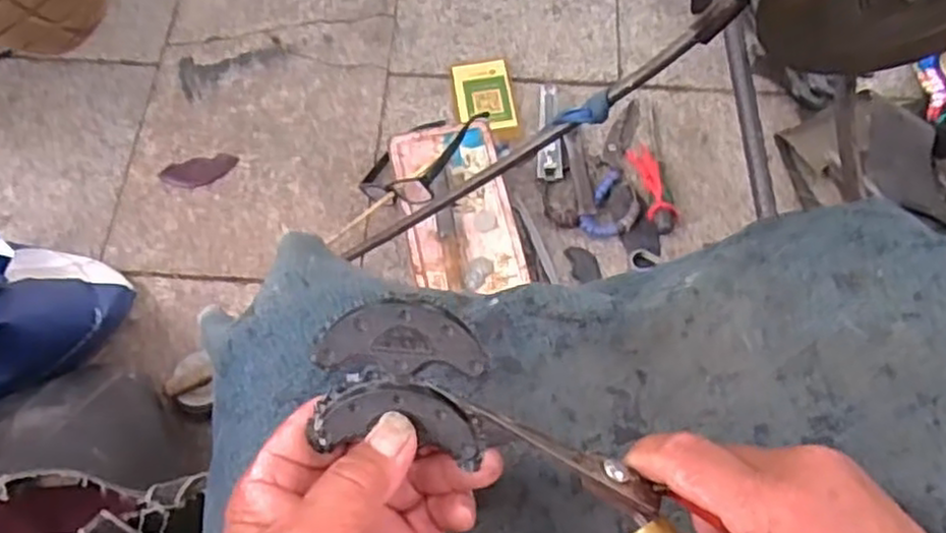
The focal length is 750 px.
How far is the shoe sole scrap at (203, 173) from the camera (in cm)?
88.2
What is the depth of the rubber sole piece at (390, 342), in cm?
26.7
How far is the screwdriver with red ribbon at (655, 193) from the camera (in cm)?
84.7
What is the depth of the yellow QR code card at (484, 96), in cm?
92.0
